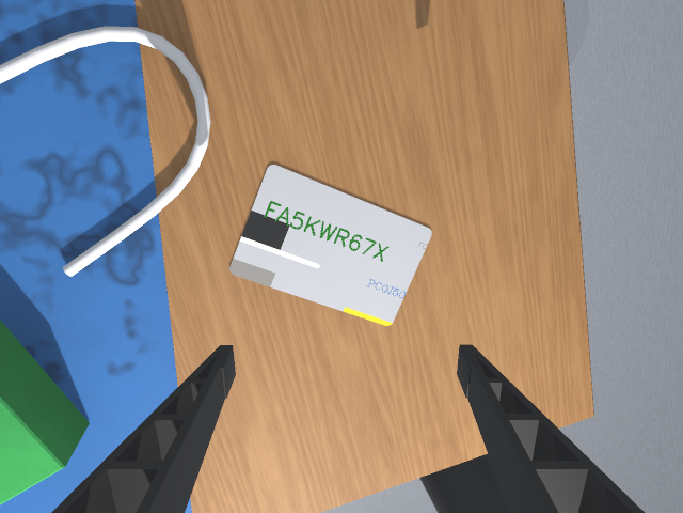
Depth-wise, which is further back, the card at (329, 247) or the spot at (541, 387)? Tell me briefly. Looks like the spot at (541, 387).
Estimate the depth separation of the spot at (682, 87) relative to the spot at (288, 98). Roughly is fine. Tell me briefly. By about 841mm.
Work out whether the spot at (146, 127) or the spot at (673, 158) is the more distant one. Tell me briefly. The spot at (673, 158) is deeper.
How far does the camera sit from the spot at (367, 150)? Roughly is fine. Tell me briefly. Its depth is about 210mm.
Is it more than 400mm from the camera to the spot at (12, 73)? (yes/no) no
